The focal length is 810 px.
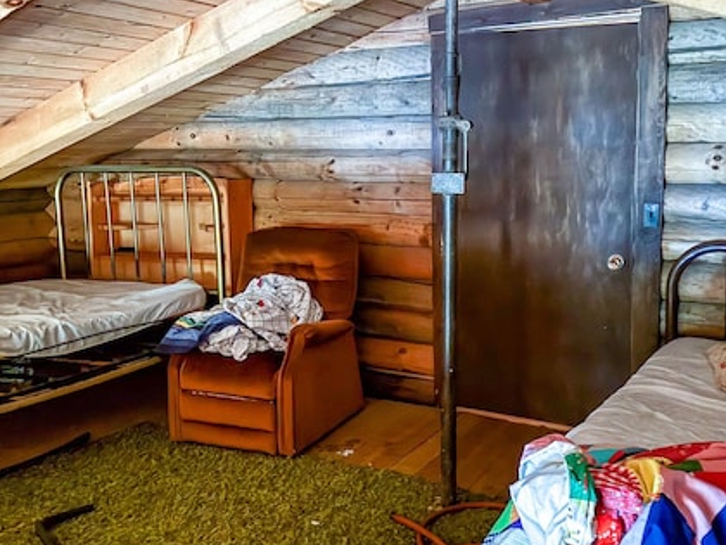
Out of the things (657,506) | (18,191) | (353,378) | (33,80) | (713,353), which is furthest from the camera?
(18,191)

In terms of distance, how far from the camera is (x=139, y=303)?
401 centimetres

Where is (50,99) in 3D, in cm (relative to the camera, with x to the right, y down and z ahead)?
(-140, -77, 361)

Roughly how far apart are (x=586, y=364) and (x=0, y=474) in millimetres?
2595

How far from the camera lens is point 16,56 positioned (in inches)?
122

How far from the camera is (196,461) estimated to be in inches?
139

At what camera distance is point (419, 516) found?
9.79 feet

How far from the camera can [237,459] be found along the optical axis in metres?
3.55

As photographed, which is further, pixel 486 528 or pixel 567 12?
pixel 567 12

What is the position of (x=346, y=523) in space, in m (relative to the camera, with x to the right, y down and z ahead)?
(-0.06, 0.91, 2.95)

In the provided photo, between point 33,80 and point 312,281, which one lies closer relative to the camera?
point 33,80

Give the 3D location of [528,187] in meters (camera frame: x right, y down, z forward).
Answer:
(0.77, -0.40, 3.79)

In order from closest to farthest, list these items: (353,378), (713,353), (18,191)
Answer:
1. (713,353)
2. (353,378)
3. (18,191)

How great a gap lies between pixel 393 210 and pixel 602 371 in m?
1.33

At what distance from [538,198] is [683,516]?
2638mm

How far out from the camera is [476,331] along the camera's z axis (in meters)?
4.06

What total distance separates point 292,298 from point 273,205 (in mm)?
924

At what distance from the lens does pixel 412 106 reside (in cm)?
402

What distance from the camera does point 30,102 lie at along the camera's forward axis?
3.61 metres

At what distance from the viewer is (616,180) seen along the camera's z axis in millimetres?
3535

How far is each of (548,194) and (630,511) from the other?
2.59 meters

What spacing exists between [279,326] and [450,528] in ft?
4.32

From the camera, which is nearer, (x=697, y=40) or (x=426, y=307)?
(x=697, y=40)
